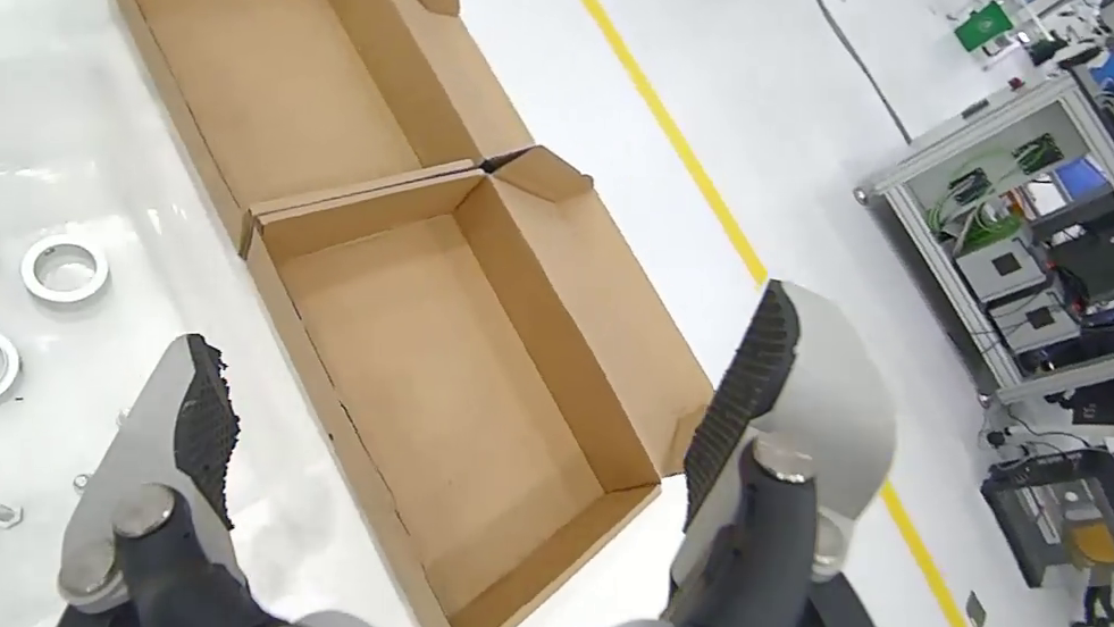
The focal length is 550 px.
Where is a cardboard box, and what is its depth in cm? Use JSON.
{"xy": [504, 386], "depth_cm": 49.5}
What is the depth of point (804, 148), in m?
2.54
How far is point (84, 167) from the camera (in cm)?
40.1
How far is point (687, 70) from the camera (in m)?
2.30
